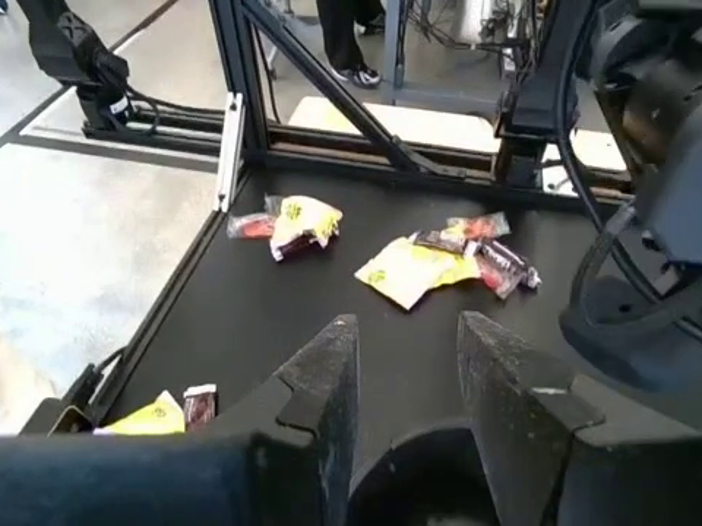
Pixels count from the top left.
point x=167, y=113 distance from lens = 738 mm
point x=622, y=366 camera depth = 236 mm
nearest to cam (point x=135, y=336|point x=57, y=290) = Point x=135, y=336
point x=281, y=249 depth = 550 mm
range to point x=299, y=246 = 561 mm
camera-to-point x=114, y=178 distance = 1914 mm
